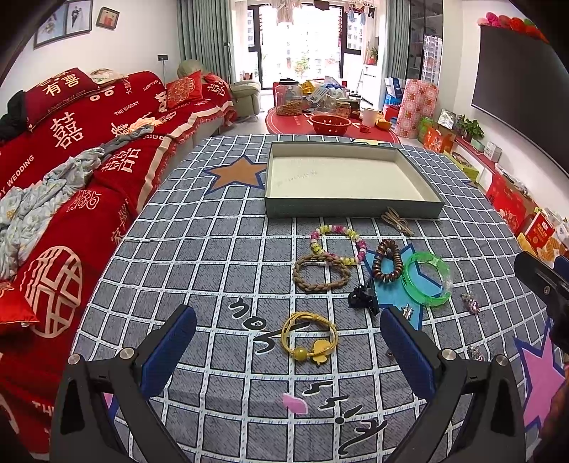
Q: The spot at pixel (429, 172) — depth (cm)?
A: ~43.0 centimeters
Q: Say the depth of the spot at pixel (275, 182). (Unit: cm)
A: ~37.0 centimeters
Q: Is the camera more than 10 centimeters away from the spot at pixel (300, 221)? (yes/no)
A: Yes
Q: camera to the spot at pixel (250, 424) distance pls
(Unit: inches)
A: ~5.4 inches
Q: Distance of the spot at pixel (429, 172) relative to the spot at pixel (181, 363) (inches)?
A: ~23.2 inches
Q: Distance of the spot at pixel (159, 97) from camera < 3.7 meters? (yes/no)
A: Yes
